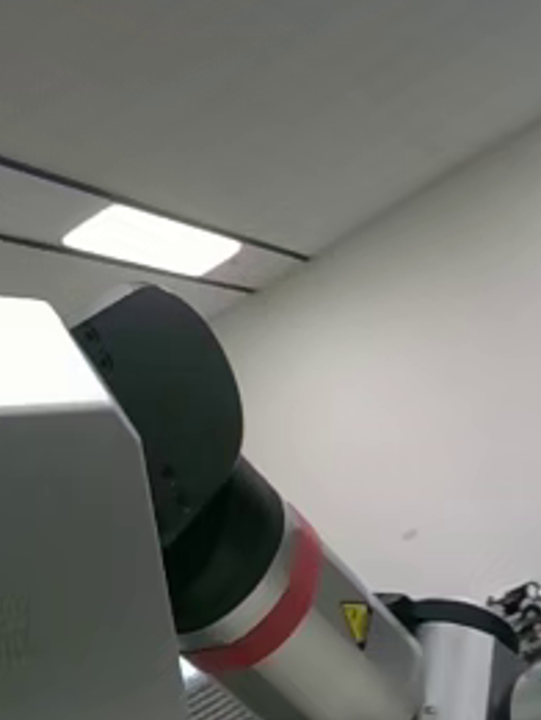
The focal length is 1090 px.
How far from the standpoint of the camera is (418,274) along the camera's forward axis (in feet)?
17.115

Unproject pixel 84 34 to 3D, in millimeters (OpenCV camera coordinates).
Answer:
(-509, -892, 2940)

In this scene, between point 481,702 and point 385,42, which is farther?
point 385,42

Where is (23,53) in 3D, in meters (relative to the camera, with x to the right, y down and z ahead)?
(-0.666, -0.829, 2.905)

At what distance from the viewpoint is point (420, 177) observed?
16.765 feet

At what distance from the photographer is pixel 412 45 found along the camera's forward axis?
3.818m

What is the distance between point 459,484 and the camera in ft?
16.630

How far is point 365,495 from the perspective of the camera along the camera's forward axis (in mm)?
5254

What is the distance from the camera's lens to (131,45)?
3.083m

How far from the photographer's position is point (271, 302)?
5554mm

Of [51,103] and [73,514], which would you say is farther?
[51,103]

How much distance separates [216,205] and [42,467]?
13.738 ft

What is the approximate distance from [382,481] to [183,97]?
2386mm

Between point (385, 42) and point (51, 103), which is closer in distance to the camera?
point (51, 103)

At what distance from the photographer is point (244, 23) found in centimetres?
322.3

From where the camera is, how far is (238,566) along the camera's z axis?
497 mm

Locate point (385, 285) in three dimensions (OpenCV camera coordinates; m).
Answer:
(0.556, -0.367, 5.286)

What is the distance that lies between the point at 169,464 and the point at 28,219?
3561 millimetres

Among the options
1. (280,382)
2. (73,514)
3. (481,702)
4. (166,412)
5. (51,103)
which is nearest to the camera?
(73,514)

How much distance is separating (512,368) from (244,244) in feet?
4.441

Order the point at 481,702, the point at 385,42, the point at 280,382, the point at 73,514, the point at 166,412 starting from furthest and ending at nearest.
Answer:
the point at 280,382 > the point at 385,42 > the point at 481,702 > the point at 166,412 > the point at 73,514

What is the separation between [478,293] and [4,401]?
16.169 ft

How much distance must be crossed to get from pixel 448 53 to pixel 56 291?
186.7cm
